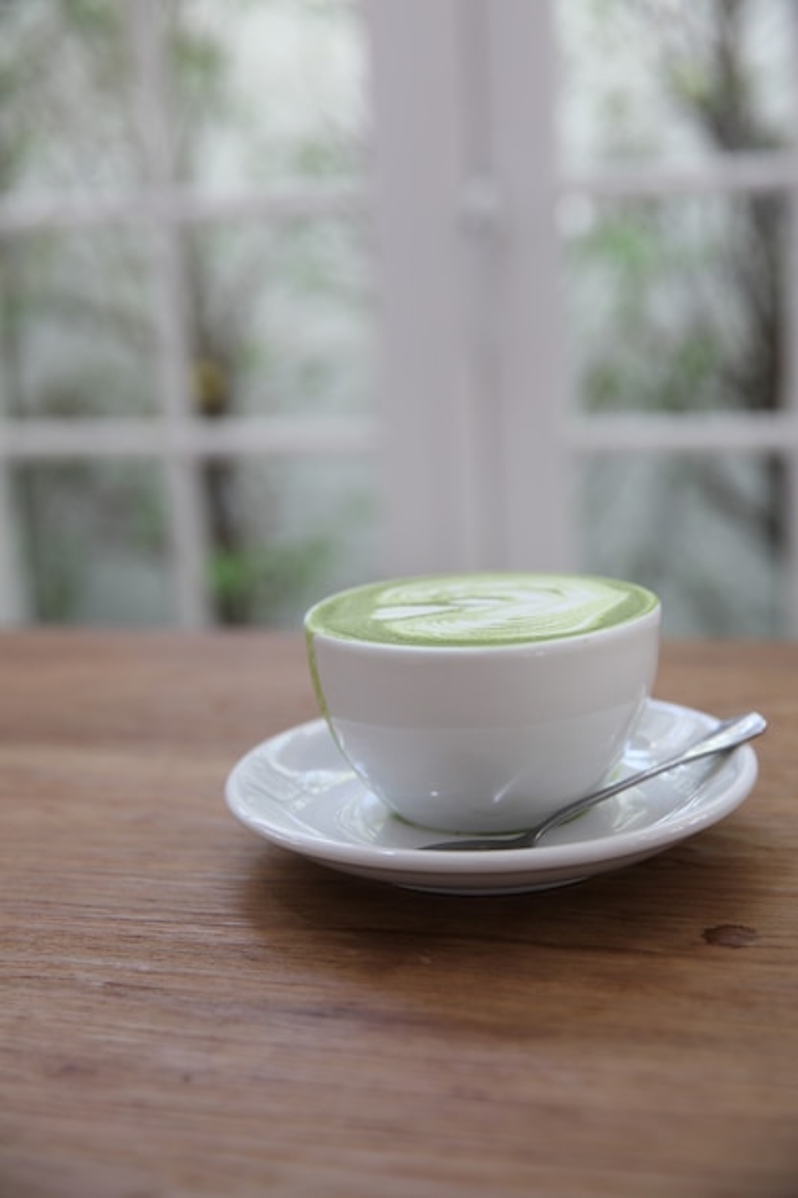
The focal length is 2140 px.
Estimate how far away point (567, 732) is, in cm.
60.0
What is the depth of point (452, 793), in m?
0.608
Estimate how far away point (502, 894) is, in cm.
60.1
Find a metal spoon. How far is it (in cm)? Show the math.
Location: (598, 797)
Opposite edges: (421, 846), (762, 720)
Span in pixels = √((762 − 421)² + (846 − 720)²) = 364 px
Actual span ≈ 11.0 cm
Depth = focal length × actual span ÷ span in pixels = 2140 × 11.0 ÷ 364 = 64.7 cm
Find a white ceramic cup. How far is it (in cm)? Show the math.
Location: (483, 691)
Opposite edges: (322, 703), (655, 672)
Span in pixels = √((655 − 322)² + (703 − 672)²) = 334 px
Actual span ≈ 9.5 cm
Depth = focal length × actual span ÷ span in pixels = 2140 × 9.5 ÷ 334 = 60.9 cm
